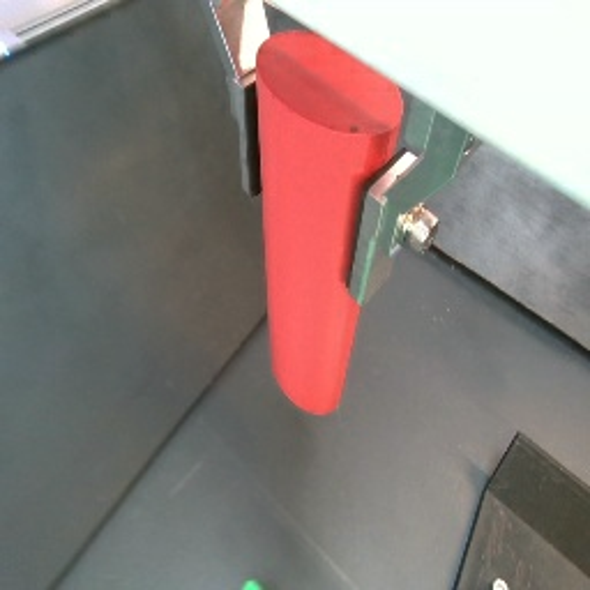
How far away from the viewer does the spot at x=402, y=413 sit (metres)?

Around 0.299 metres

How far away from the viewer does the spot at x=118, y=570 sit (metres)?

Around 0.240 metres

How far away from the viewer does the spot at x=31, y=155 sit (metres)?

Around 0.221 metres

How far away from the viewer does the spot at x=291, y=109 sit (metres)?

Around 0.113 metres

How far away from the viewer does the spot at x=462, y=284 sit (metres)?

Around 0.366 metres

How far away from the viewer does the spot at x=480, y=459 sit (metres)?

Around 0.284 metres

